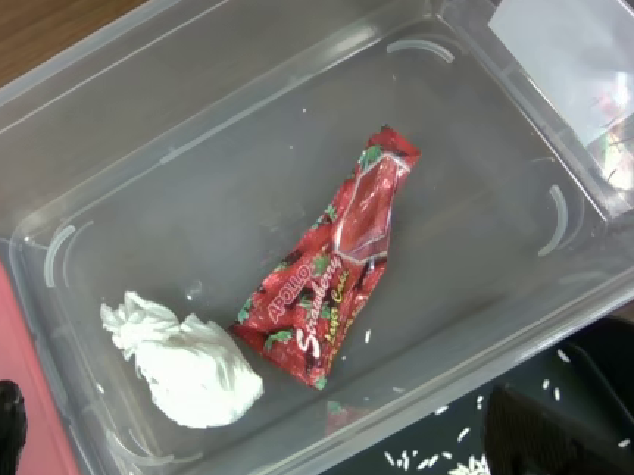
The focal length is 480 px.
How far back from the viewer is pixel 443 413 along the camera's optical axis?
9.60 inches

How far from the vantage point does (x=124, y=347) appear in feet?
0.747

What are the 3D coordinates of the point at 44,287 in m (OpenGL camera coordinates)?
(-0.158, -0.029, -0.259)

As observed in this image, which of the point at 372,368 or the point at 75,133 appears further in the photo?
the point at 372,368

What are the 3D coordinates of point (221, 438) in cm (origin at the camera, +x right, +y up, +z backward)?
(-4.9, -10.3, -24.1)

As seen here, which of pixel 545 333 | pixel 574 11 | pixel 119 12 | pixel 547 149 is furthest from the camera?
pixel 119 12

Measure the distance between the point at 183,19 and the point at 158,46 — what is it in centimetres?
1.6

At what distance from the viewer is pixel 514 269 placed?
26.0cm

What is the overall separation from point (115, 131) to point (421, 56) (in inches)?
7.11

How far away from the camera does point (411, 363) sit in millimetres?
247

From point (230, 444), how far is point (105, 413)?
70mm

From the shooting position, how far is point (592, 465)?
0.072 meters

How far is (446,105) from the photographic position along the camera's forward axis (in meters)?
0.281

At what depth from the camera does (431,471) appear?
0.238 meters

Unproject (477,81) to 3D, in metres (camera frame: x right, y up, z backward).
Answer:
(0.090, 0.089, -0.283)

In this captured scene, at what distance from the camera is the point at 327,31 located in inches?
10.86

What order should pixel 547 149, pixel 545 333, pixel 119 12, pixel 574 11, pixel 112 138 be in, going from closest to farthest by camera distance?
pixel 545 333, pixel 574 11, pixel 112 138, pixel 547 149, pixel 119 12

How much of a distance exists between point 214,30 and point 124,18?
43mm

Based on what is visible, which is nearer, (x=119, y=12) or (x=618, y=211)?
(x=618, y=211)

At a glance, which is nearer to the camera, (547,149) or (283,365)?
(283,365)

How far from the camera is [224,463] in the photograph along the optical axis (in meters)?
0.230

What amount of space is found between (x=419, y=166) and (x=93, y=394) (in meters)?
0.218

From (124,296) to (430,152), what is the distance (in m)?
0.190
